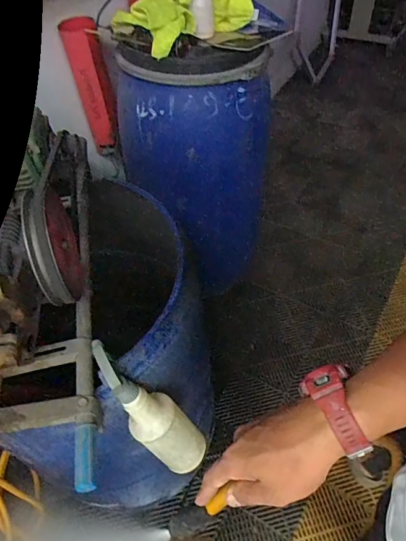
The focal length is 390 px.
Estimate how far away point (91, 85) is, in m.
1.199
